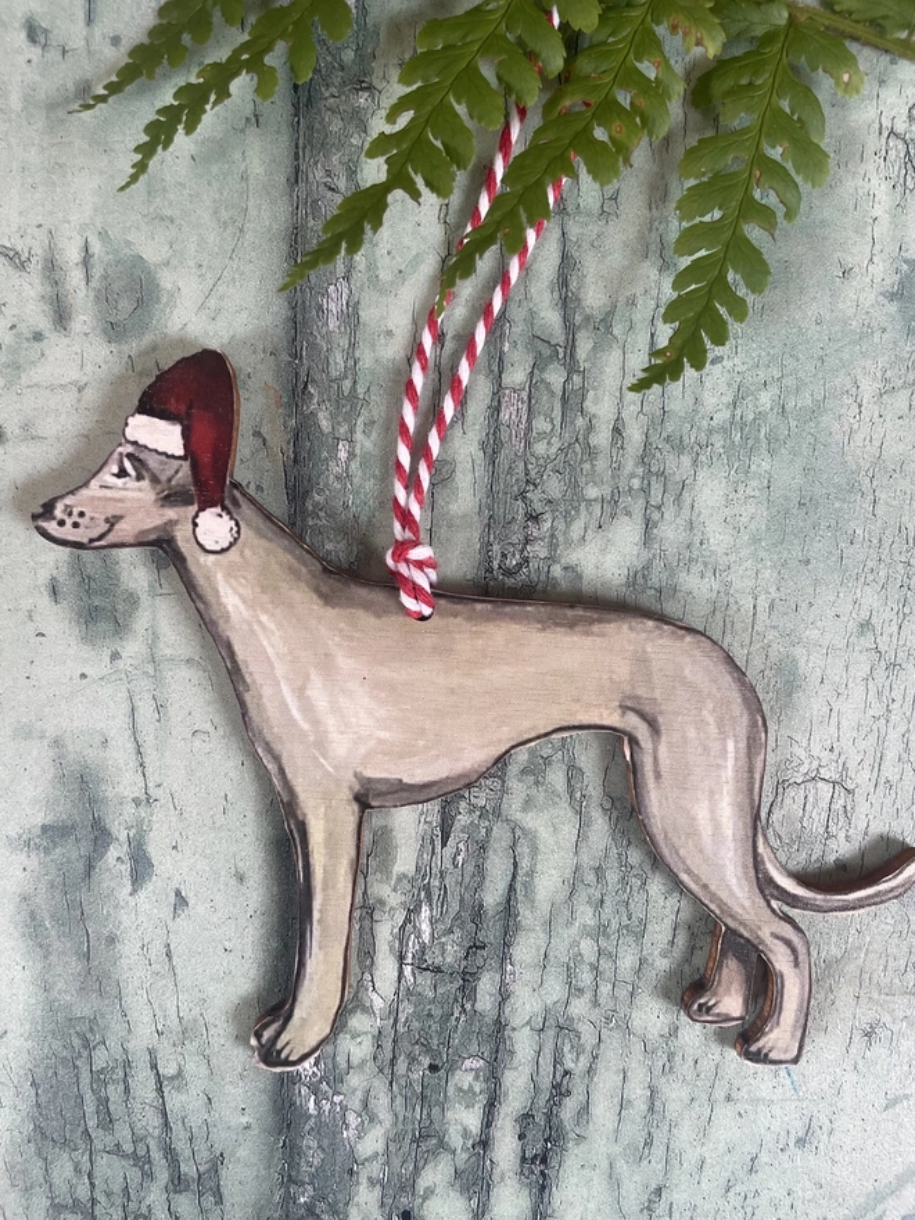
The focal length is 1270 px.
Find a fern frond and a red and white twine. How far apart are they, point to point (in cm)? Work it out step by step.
Fern frond: pixel (745, 182), depth ≈ 13.8 cm
Red and white twine: pixel (406, 497), depth ≈ 15.1 cm
Difference in the image plane ≈ 5.0 cm
Depth difference = 15.1 - 13.8 = 1.3 cm
Distance = √(difference in the image plane² + depth difference²) = √(5.0² + 1.3²) = 5.2 cm
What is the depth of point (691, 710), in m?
0.15
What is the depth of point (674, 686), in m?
0.15
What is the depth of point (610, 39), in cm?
13.6
